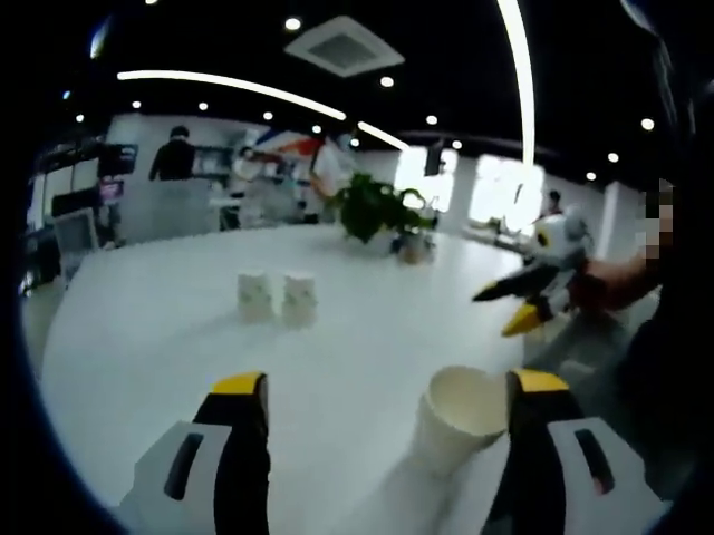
[INFO] the leafy green potted plant seen at column 373, row 210 to the spot at pixel column 451, row 200 dist (cm): 458.1
[INFO] the spot at pixel column 451, row 200/the leafy green potted plant seen at column 373, row 210 farther from lens: spot at pixel column 451, row 200
[INFO] sensor-to-spot at pixel column 492, row 236 distance (cm): 315.7
[INFO] viewer distance to the spot at pixel column 530, row 126 (cm): 252.3
[INFO] Euclidean distance the spot at pixel column 530, row 126 to the spot at pixel column 272, row 308 (cm): 393.5
